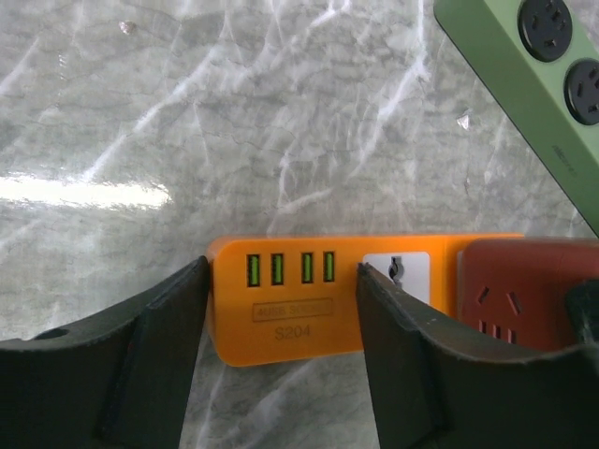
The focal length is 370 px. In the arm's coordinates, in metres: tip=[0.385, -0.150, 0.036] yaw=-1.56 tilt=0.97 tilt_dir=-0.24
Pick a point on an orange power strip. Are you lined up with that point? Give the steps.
Orange power strip: pixel (282, 306)
Going straight down, the gripper lands at: (283, 270)
Error right in the image ≈ -0.002 m
Error up in the image ≈ -0.013 m
Image right, in the arm's axes = (cos(yaw), sin(yaw)) = (cos(-1.56), sin(-1.56)) = (0.011, -1.000)
Image up, in the arm's axes = (-sin(yaw), cos(yaw)) = (1.000, 0.011)
Move = error right · image right + error up · image up = -0.002 · (0.011, -1.000) + (-0.013) · (1.000, 0.011) = (-0.013, 0.002) m
New position = tip + move = (0.385, -0.150) + (-0.013, 0.002) = (0.372, -0.148) m
Length of the move = √((-0.013)² + 0.002²) = 0.013 m
Lined up (within 0.02 m)? 0.013 < 0.02, so yes
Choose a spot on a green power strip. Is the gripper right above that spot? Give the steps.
Green power strip: pixel (529, 49)
Going straight down, the gripper lands at: (283, 270)
Error right in the image ≈ 0.127 m
Error up in the image ≈ 0.113 m
Image right, in the arm's axes = (cos(yaw), sin(yaw)) = (cos(-1.56), sin(-1.56)) = (0.011, -1.000)
Image up, in the arm's axes = (-sin(yaw), cos(yaw)) = (1.000, 0.011)
Move = error right · image right + error up · image up = 0.127 · (0.011, -1.000) + 0.113 · (1.000, 0.011) = (0.114, -0.126) m
New position = tip + move = (0.385, -0.150) + (0.114, -0.126) = (0.499, -0.276) m
Length of the move = √(0.114² + (-0.126)²) = 0.170 m
Lined up (within 0.02 m)? 0.170 ≥ 0.02, so no
